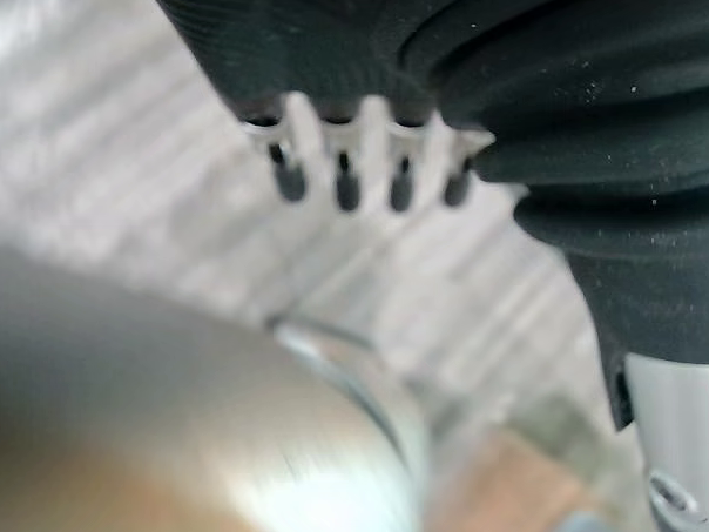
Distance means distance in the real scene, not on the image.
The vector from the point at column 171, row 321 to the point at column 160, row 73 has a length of 50.4 centimetres.
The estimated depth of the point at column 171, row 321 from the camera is 15.0 centimetres.
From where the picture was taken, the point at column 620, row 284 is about 6.4 centimetres away.
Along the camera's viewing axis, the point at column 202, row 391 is 13.8 centimetres out.
